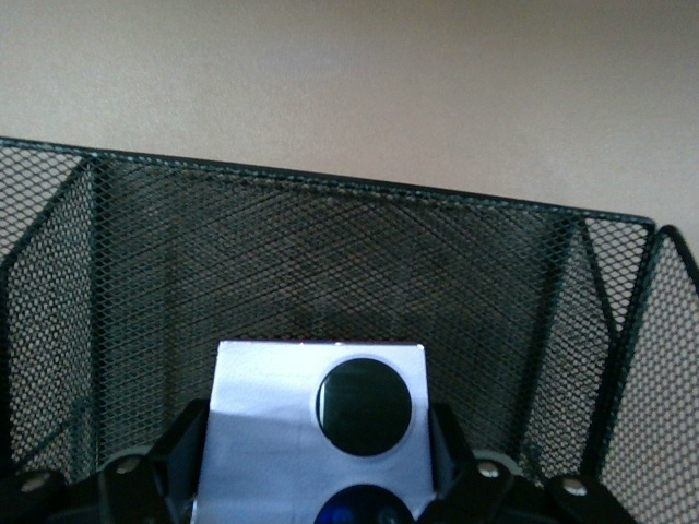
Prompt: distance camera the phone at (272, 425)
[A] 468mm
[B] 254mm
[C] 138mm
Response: [C]

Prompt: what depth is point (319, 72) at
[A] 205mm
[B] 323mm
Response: [A]

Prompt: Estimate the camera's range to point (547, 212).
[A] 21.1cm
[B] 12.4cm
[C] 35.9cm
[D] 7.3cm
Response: [A]

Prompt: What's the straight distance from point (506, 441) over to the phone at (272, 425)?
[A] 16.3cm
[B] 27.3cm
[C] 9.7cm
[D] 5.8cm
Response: [A]

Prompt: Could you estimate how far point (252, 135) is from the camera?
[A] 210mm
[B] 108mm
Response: [A]

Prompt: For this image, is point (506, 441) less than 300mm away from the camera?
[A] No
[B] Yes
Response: [B]

